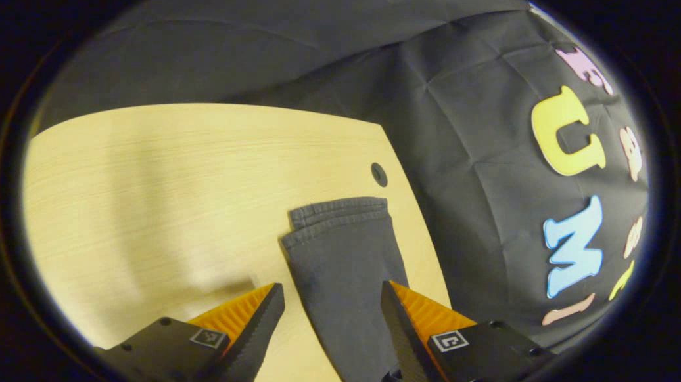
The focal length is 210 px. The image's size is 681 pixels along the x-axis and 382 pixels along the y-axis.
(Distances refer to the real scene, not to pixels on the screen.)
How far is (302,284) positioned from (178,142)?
0.729ft

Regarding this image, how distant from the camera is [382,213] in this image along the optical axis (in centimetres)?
39.2

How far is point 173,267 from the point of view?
123 mm

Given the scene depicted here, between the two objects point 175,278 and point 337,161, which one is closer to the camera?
point 175,278

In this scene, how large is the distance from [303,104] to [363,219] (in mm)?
1063

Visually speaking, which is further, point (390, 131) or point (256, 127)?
point (390, 131)

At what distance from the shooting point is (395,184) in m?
0.531

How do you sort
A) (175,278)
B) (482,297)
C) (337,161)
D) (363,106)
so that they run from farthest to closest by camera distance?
(363,106) > (482,297) > (337,161) > (175,278)

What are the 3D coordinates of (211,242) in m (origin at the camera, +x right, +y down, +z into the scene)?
(-0.118, 0.053, 0.161)

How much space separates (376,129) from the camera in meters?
0.612

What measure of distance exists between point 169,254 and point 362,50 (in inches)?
45.51

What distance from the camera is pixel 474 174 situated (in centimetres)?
66.1

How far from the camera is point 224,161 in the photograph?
205 mm

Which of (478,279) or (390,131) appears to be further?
(390,131)

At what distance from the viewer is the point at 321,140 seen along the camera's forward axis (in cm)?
36.3

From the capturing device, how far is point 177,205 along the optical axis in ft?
0.489

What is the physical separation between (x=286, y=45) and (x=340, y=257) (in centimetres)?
91.8

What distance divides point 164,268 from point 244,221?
100mm

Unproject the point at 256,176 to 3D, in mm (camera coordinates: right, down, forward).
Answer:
(-99, -20, 231)

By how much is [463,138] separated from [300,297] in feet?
2.594

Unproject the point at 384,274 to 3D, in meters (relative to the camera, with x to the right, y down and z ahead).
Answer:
(0.077, 0.161, 0.327)

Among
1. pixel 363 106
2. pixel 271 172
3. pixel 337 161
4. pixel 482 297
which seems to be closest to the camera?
pixel 271 172

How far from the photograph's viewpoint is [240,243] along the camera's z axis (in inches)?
7.19
